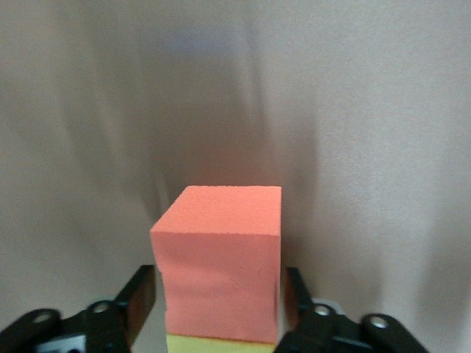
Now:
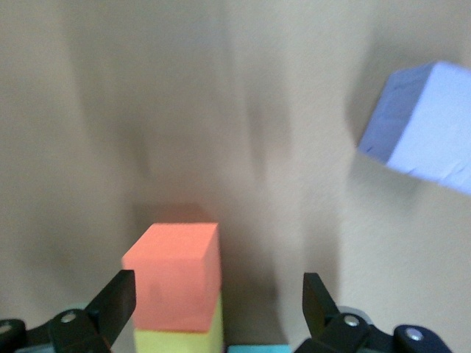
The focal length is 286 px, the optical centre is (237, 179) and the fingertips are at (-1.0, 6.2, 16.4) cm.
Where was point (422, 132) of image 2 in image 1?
out of view
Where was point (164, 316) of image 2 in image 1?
[211, 317]
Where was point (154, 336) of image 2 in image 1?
[197, 342]
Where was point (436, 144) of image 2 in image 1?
out of view
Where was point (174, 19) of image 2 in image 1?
out of view
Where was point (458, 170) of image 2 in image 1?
out of view
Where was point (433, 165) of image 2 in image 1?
out of view
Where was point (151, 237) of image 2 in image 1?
[188, 205]
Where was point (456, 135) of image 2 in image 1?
out of view
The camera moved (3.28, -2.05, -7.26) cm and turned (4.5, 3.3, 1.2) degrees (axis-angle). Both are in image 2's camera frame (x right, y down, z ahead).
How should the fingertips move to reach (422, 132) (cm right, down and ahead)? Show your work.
In image 1: out of view, so can't triangulate
Depth by eye: about 15.8 cm
Right of the camera = (x - centre x) * depth / focal length = (422 - 237) * 15.8 / 286 = 10.2 cm
Down from the camera = (y - centre y) * depth / focal length = (132 - 179) * 15.8 / 286 = -2.6 cm
From the fingertips = (right, down, depth) - fingertips = (10.2, -2.6, 15.8) - (-1.0, 6.2, 16.4) = (11.2, -8.8, -0.6) cm
Is that point where the fingertips would close? no
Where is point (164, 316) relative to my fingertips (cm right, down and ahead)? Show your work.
In image 1: (211, 317)
Lens distortion: small
Without the rotation = (211, 317) rotated by (-4.5, -3.3, -1.2) degrees = (196, 348)
Parallax in x = 196 - 164 = 32 px
Pixels from centre = 196 - 237 = -41 px
Depth = (focal length * move right - pixels from centre * move ahead) / parallax = (286 * 3.28 - (-41) * (-7.26)) / 32 = (938.08 - 297.66) / 32 = 640.42 / 32 = 20.0 cm
Right of the camera: about -5.2 cm
Down from the camera: about 9.7 cm
From the fingertips = (right, down, depth) - fingertips = (-5.2, 9.7, 20.0) - (-1.0, 6.2, 16.4) = (-4.2, 3.5, 3.6) cm
Is that point where the fingertips would close? no
